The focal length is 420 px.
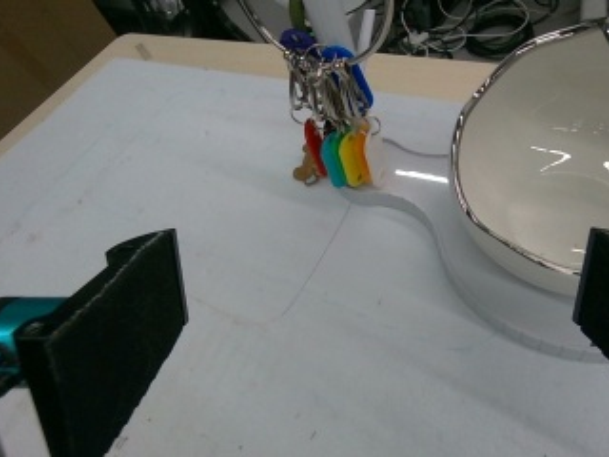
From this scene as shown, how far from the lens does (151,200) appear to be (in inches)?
15.59

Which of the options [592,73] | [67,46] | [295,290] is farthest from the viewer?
[67,46]

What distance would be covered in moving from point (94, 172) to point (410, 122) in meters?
0.331

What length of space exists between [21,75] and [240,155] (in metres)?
1.719

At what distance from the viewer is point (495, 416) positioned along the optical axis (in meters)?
0.210

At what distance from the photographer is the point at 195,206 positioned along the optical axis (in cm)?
37.3

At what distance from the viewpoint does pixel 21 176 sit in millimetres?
495

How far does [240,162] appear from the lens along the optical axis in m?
0.387

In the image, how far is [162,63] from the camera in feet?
1.795

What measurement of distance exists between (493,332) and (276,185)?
206 millimetres

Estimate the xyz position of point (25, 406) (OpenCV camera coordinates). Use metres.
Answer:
(-0.199, 0.128, 0.310)

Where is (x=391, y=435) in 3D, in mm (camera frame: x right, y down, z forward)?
(47, 112, 221)

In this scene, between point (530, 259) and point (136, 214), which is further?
point (136, 214)

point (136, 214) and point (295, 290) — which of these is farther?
point (136, 214)

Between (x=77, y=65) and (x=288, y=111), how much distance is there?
5.797 feet

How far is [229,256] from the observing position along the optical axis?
328 mm

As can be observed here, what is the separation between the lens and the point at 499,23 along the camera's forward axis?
139.0 centimetres

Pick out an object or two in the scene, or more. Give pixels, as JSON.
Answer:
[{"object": "metal ring", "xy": [313, 29]}]
